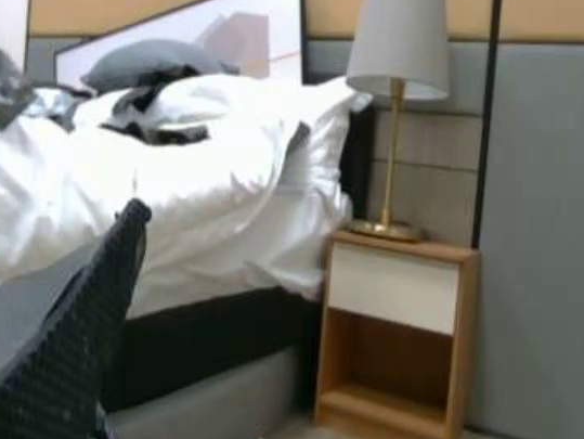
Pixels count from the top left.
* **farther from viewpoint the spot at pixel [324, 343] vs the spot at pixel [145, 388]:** The spot at pixel [324, 343]
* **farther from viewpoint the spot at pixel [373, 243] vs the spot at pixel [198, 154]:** The spot at pixel [373, 243]
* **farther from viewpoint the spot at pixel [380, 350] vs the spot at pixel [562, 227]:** The spot at pixel [380, 350]
